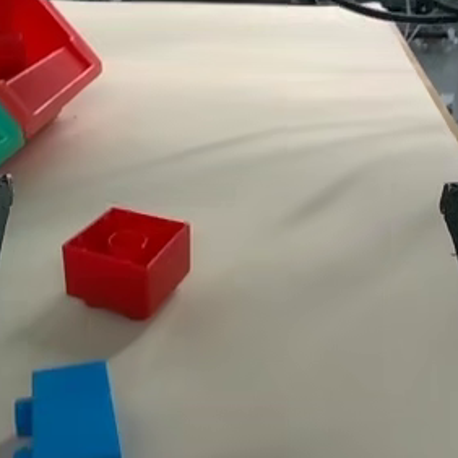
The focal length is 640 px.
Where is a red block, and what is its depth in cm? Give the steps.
Position in the image: (127, 262)
Edge pixels: (63, 249), (183, 276)
Size in the image = sqrt((183 - 63)^2 + (276 - 249)^2) = 123 px
Real size ≈ 4.3 cm
Distance = focal length * real size / size in the image = 640 * 4.3 / 123 = 22.4 cm
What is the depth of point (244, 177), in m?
0.318
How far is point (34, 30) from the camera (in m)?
0.392
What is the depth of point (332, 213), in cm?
28.1
